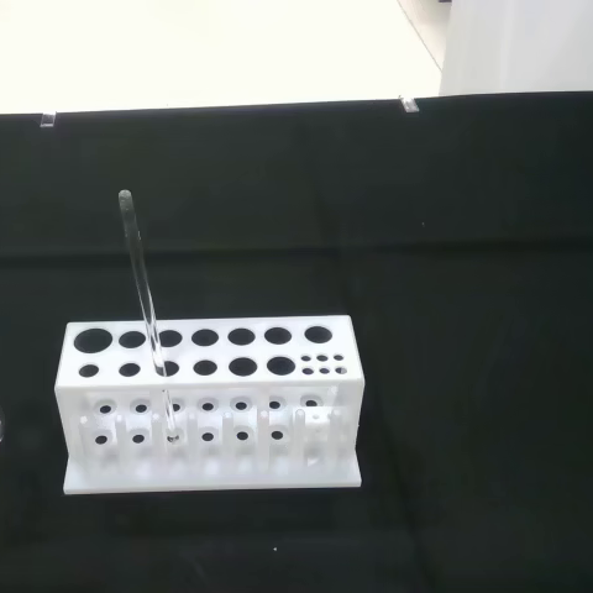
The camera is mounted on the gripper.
To pick up the white test tube rack, how wide is it across, in centimeters? A rough figure will do. Tell me briefly.
About 13 cm across.
How far away from the viewer does the white test tube rack sit, in centimeters? A rough figure will do. Answer in a sentence.
Its depth is about 57 cm.
What is the true length of the white test tube rack, not its size in pixels, in centimeters? A rough figure will do. Tell me briefly.
23 cm.
